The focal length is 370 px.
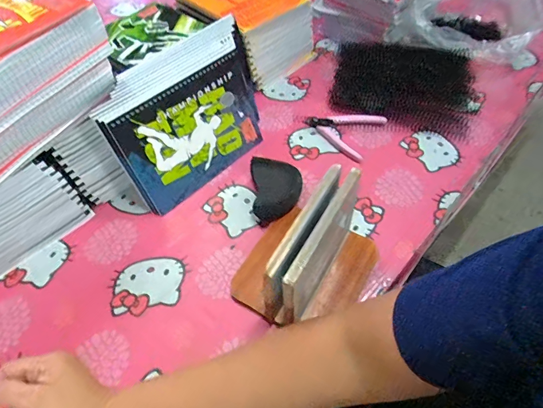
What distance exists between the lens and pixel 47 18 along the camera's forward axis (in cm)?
37.7

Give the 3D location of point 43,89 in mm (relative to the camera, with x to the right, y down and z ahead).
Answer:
(-244, -123, 393)

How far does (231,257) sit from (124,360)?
16.1cm

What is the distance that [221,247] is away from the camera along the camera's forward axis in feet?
1.532

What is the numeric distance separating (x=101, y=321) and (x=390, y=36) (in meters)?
0.645

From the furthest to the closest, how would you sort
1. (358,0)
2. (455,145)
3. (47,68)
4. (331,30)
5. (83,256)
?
(331,30)
(358,0)
(455,145)
(83,256)
(47,68)

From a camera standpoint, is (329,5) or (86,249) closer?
(86,249)

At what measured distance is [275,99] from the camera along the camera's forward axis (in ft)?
2.174

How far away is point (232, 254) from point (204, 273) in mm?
41

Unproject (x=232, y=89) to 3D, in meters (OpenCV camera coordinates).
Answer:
(-0.055, -0.159, 0.512)

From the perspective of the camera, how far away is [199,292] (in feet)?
1.421

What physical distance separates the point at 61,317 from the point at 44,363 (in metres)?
0.108

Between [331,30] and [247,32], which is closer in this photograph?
[247,32]

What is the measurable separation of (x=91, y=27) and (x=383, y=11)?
0.494m

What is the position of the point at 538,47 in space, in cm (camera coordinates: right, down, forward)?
(55.6, -32.5, 76.6)

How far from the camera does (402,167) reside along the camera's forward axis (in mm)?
536

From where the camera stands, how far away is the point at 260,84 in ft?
2.156

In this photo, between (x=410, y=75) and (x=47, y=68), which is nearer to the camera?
(x=47, y=68)

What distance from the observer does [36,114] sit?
39.9cm

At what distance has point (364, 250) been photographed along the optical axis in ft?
1.486

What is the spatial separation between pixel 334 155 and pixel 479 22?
470 mm

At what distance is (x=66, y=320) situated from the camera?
420 millimetres

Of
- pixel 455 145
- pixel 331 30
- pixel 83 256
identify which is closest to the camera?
pixel 83 256
